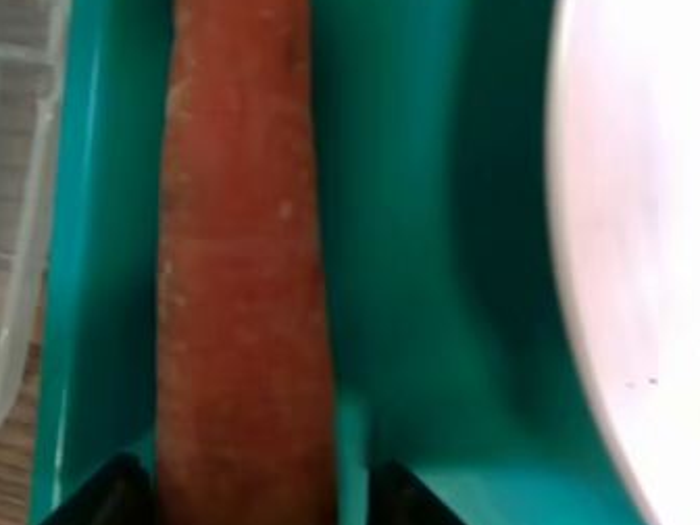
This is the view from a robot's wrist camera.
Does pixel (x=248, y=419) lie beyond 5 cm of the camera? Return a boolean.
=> true
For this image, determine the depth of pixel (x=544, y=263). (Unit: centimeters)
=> Around 9.6 cm.
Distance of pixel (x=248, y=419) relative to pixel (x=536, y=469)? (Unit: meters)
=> The distance is about 0.050 m.
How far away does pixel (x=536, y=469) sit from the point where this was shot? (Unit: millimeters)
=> 105 mm.
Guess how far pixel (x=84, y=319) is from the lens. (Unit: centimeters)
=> Depth: 9.1 cm.
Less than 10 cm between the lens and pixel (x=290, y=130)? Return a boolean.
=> true
